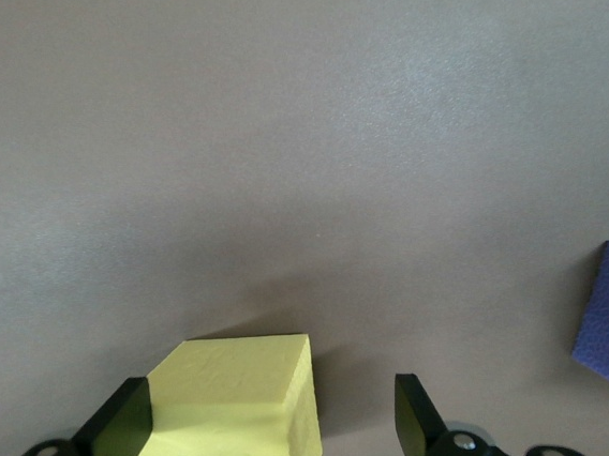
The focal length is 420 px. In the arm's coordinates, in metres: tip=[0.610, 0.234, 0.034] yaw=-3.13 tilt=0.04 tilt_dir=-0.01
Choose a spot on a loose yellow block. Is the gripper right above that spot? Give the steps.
Loose yellow block: at (233, 412)
Spot straight below the gripper: (273, 382)
Error right in the picture ≈ -0.011 m
Error up in the picture ≈ 0.002 m
Picture right, in the arm's axes = (cos(yaw), sin(yaw)) = (cos(-3.13), sin(-3.13)) = (-1.000, -0.012)
Picture up, in the arm's axes = (-sin(yaw), cos(yaw)) = (0.012, -1.000)
Move = error right × picture right + error up × picture up = -0.011 × (-1.000, -0.012) + 0.002 × (0.012, -1.000) = (0.011, -0.002) m
New position = tip + move = (0.610, 0.234) + (0.011, -0.002) = (0.621, 0.232) m
Distance to move = √(0.011² + (-0.002)²) = 0.011 m
Lined up (within 0.02 m)? 0.011 < 0.02, so yes
